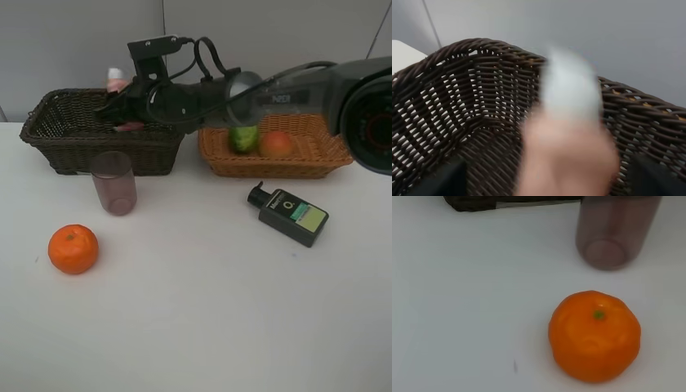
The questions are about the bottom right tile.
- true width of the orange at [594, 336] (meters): 0.074
